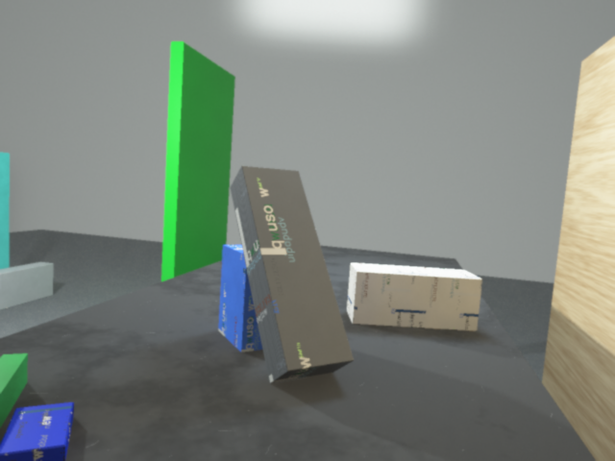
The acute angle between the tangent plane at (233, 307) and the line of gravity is 0 degrees.
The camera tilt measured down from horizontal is 5 degrees.
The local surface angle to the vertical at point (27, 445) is 89 degrees.
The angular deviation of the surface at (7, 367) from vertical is 90 degrees.
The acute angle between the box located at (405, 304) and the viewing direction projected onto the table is 88 degrees.
